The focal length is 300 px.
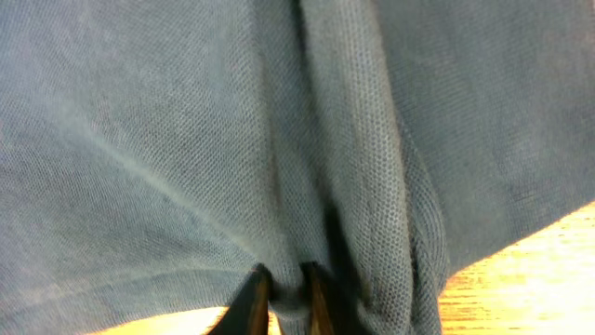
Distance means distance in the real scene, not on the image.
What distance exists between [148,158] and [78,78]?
4.1 centimetres

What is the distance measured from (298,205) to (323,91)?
3.6 cm

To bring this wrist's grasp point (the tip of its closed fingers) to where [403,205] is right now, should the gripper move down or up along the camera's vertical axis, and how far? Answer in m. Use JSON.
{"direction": "up", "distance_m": 0.024}

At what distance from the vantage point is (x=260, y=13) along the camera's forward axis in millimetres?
92

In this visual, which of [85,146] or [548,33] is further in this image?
[85,146]

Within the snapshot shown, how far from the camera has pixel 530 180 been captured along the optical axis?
0.313 feet

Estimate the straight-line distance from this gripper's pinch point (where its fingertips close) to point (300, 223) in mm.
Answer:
17

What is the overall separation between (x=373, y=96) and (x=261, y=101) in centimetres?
3.3

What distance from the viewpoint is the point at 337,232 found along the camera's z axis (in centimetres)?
9.5

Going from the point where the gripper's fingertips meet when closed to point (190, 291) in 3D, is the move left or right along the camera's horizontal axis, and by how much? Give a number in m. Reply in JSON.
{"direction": "left", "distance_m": 0.040}

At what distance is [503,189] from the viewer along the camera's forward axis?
97mm

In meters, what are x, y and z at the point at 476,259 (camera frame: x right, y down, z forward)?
(0.062, 0.032, 0.103)

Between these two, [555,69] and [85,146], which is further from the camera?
[85,146]

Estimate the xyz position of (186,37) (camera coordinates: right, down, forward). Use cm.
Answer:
(-3.6, -4.3, 10.0)

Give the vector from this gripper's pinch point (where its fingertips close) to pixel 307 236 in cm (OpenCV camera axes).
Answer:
(0.4, -1.2, 0.2)

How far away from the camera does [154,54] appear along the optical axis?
0.103m

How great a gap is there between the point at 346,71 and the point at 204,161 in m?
0.052

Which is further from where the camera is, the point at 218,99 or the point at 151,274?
the point at 151,274

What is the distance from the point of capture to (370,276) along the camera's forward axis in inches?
3.32

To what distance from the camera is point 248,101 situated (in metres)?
0.092

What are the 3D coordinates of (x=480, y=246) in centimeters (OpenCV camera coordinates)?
(6.3, 2.7, 10.1)

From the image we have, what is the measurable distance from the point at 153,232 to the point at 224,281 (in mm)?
32

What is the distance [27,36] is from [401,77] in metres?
0.136

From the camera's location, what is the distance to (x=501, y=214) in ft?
0.323

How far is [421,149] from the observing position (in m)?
0.098
